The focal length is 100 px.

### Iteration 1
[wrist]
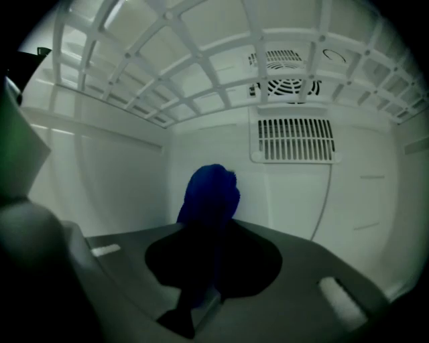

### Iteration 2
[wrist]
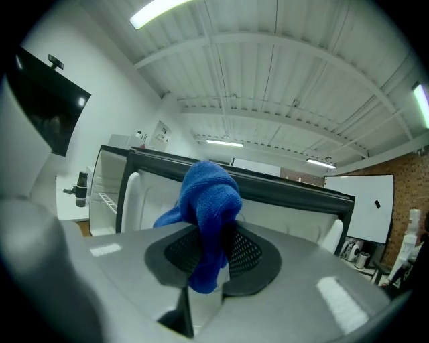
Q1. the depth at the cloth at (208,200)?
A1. 3.2 inches.

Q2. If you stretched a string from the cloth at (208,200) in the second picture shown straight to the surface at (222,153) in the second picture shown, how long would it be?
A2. 151.9 inches.

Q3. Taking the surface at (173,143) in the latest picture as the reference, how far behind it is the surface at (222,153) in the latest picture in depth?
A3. 55.7 inches.

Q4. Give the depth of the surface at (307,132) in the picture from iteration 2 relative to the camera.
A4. 75.4 inches.

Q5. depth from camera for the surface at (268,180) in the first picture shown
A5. 3.9 inches.

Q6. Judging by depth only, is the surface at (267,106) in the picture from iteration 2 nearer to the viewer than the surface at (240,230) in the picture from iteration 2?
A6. No.

